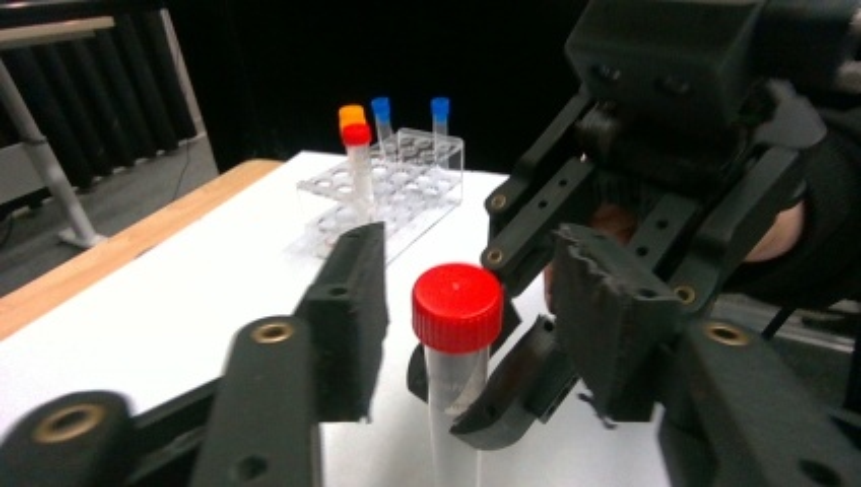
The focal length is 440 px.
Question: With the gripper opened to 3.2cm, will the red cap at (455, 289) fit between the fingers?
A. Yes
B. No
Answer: A

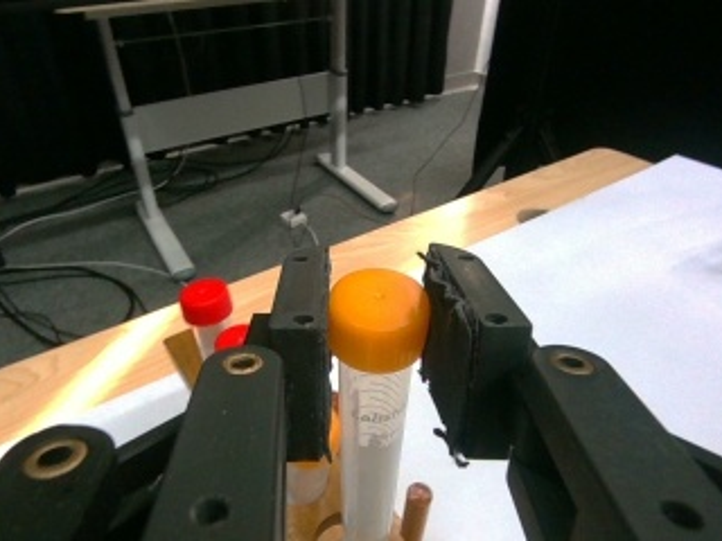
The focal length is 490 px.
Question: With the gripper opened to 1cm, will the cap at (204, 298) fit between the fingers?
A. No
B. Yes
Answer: A

